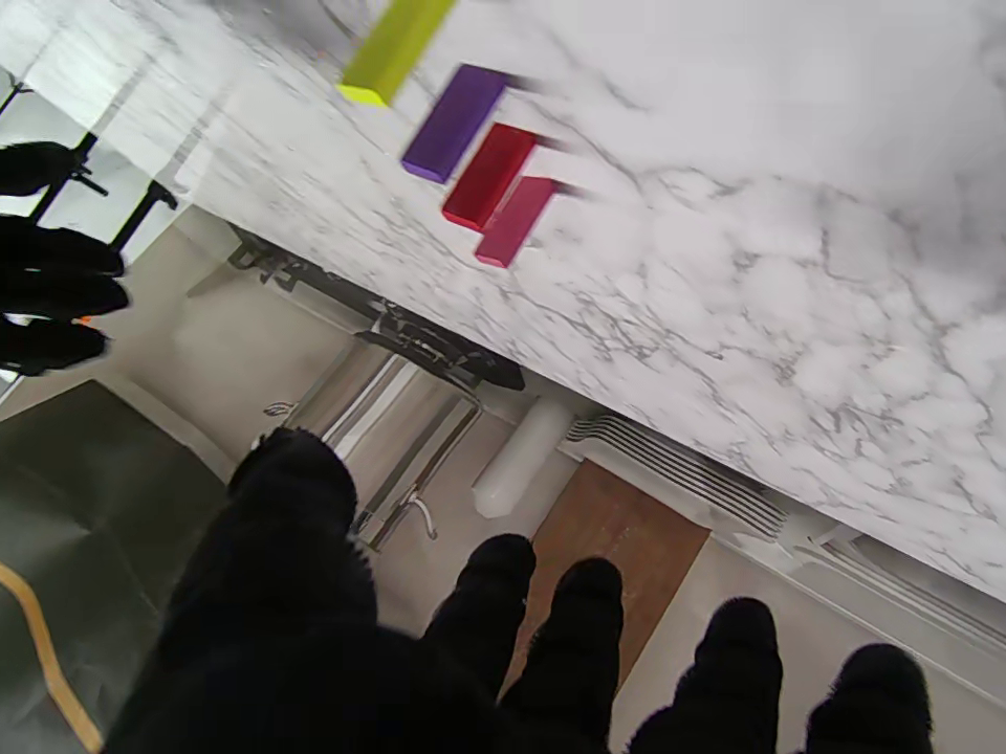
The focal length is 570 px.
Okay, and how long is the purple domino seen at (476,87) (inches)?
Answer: Best guess, 1.8 inches.
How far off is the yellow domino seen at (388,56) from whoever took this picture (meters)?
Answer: I'd estimate 0.167 meters.
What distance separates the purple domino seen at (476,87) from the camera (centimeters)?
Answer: It's roughly 19.9 centimeters from the lens.
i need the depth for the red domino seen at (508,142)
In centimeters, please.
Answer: I'd say 22.4 centimeters.
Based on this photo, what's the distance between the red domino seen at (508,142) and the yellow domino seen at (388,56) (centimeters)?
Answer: They're about 6.6 centimeters apart.
